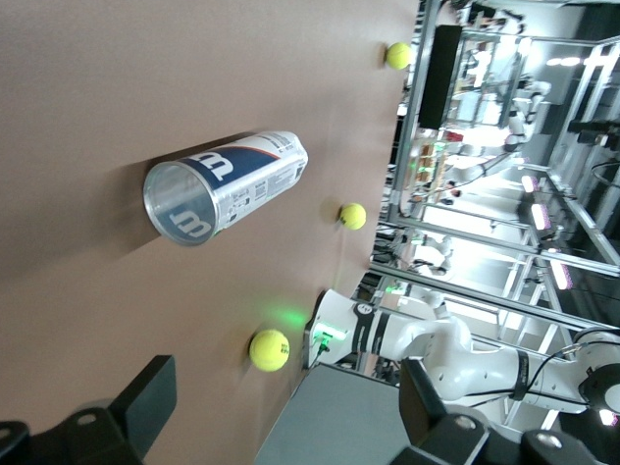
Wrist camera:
closer: the can or the surface at <327, 220>: The can.
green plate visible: No.
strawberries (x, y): Strawberries not visible.
